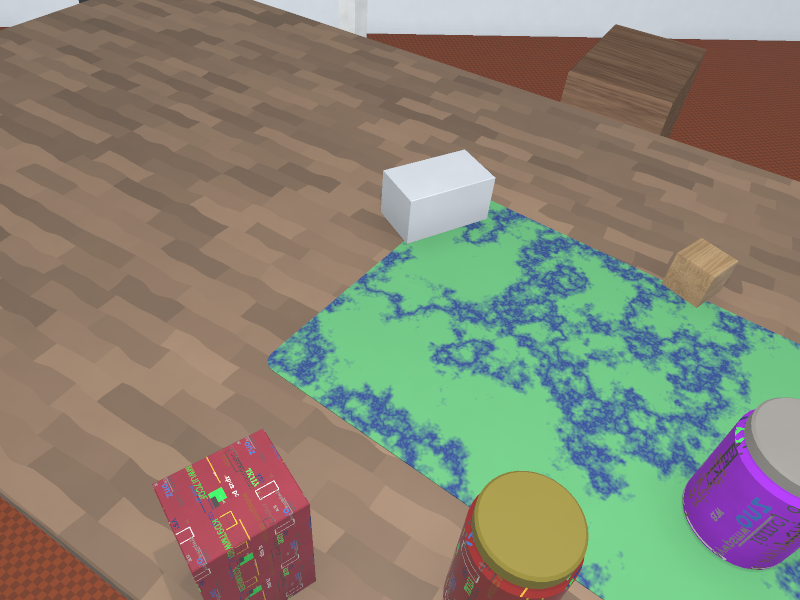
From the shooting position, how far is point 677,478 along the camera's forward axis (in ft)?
1.822

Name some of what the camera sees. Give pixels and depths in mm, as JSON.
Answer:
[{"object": "box", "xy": [436, 195], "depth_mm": 724}]

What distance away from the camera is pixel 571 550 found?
1.177 ft

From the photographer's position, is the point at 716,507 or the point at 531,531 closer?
the point at 531,531

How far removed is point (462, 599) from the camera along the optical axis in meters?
0.412

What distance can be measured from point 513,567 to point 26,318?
1.805 ft

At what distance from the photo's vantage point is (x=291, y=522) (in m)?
0.381

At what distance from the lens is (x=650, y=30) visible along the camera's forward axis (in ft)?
10.572

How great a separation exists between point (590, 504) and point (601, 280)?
0.967ft

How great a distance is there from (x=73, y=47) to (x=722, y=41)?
10.951 ft

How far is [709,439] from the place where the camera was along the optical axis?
0.587 m

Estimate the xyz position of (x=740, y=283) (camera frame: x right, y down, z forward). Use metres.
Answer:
(0.416, -0.020, 0.750)

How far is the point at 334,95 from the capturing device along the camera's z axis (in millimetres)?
1006

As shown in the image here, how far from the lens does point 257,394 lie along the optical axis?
1.933 feet

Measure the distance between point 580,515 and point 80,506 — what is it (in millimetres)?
394

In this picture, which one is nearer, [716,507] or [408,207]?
[716,507]

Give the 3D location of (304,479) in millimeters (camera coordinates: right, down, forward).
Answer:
(-83, 155, 531)

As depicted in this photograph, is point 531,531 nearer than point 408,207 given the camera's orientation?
Yes
